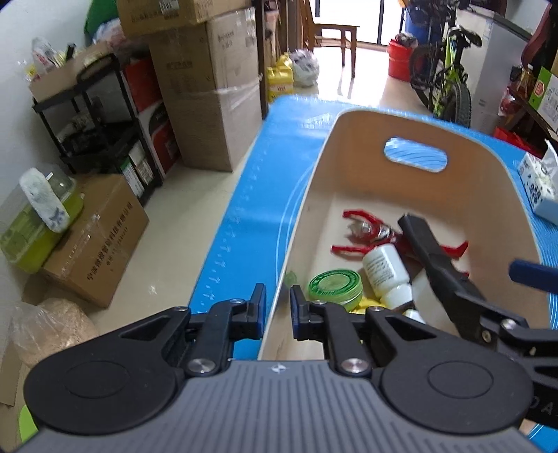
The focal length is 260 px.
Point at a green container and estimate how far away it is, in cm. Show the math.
Position in the image: (340, 286)
Endpoints: (312, 279), (362, 295)
Size in pixels = √((362 - 312)² + (295 - 279)²) = 52 px
Real size ≈ 4.8 cm
Distance from the camera = focal length × real size / size in pixels = 260 × 4.8 / 52 = 24.0 cm
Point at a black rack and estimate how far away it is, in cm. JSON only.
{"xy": [115, 139], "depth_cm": 74.3}
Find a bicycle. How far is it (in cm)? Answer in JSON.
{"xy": [438, 76], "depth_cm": 77.4}
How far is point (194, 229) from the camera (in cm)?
89.0
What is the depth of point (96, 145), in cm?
72.4
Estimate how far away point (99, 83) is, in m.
0.660
